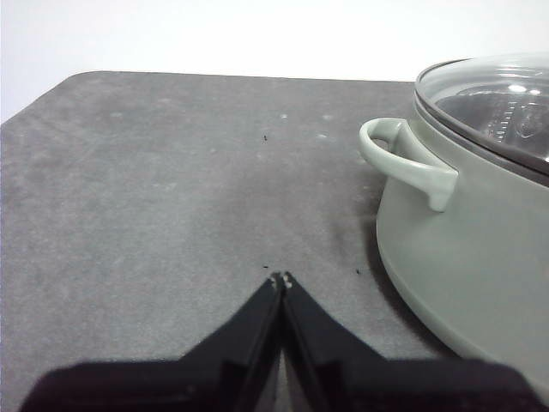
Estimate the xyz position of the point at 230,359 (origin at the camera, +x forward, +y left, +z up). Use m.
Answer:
(0.078, 0.010, -0.031)

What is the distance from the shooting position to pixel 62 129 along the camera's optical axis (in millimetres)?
506

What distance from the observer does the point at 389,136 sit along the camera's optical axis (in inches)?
9.89

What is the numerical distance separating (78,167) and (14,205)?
0.262 ft

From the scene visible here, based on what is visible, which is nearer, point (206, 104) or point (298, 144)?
point (298, 144)

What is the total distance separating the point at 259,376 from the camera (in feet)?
0.29

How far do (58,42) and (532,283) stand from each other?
0.80 metres

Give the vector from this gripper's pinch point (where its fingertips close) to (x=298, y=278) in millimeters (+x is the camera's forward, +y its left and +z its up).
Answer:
(166, -13, -29)

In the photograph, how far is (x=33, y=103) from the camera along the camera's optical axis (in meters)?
0.58

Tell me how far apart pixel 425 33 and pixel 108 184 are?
61.4cm

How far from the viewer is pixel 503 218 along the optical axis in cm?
18.0

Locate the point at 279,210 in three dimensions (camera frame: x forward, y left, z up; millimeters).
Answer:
(372, 2, -4)

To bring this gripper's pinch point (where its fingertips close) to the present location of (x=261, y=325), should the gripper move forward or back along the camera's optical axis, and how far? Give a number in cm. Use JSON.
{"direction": "back", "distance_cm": 4.0}

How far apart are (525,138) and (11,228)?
0.43m

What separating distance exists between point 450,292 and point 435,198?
53 millimetres

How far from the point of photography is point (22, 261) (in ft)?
0.99

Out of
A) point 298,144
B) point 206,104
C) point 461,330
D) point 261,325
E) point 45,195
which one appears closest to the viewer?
point 261,325

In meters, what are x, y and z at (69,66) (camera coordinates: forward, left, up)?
(0.721, 0.391, 0.258)

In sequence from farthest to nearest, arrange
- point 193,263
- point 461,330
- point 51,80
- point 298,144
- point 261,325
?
point 51,80, point 298,144, point 193,263, point 461,330, point 261,325

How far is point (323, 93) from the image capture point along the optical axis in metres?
0.67

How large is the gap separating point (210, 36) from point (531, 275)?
0.67 metres

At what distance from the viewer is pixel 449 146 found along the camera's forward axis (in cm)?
20.1

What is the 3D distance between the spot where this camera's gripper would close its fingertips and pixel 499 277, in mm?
118

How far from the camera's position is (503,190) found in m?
0.18

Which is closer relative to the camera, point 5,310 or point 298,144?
point 5,310

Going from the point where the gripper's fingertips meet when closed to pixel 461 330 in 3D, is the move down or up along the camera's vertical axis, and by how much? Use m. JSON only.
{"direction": "down", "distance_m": 0.041}

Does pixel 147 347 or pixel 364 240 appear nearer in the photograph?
pixel 147 347
